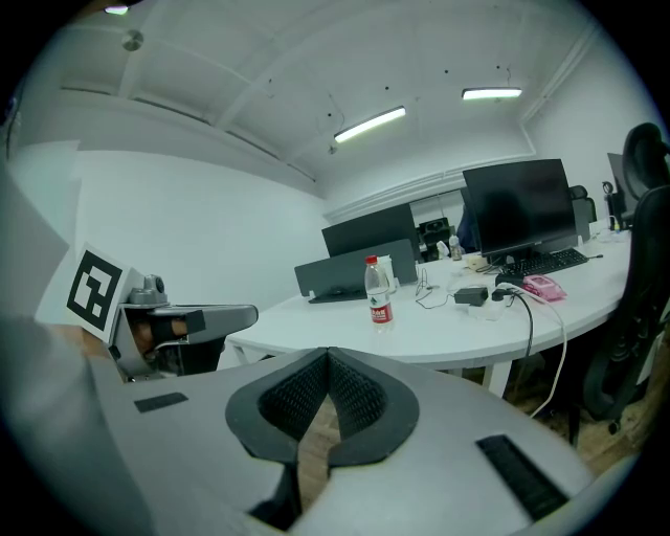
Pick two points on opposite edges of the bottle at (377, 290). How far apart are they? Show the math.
Real span ≈ 20.0 cm
Edges: (371, 255), (384, 323)
Span in the image = √((384 - 371)² + (323 - 255)²) = 69 px
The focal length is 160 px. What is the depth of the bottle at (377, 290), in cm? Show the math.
Distance from the camera = focal length · real span / span in the image = 160 · 20.0 / 69 = 46.4 cm
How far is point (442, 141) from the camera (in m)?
2.278
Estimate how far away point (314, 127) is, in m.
2.236
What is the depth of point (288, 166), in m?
2.864
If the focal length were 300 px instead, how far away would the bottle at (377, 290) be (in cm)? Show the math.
Distance from the camera = focal length · real span / span in the image = 300 · 20.0 / 69 = 87.0 cm
